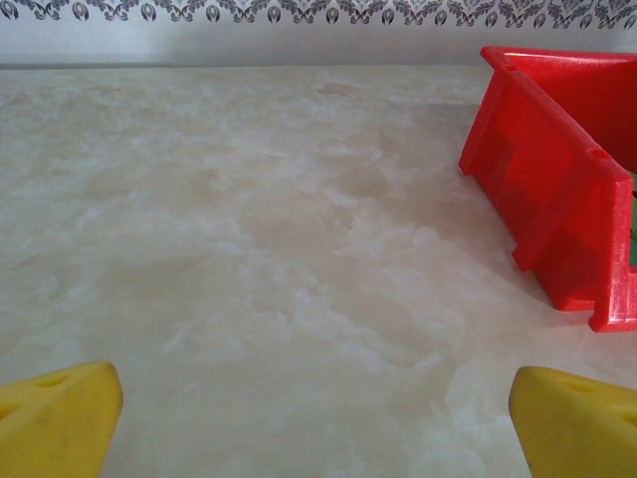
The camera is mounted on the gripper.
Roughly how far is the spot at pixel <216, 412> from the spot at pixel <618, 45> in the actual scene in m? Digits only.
0.602

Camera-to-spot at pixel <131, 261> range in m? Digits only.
0.213

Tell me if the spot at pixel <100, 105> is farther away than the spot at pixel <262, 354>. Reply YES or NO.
YES

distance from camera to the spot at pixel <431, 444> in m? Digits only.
0.157

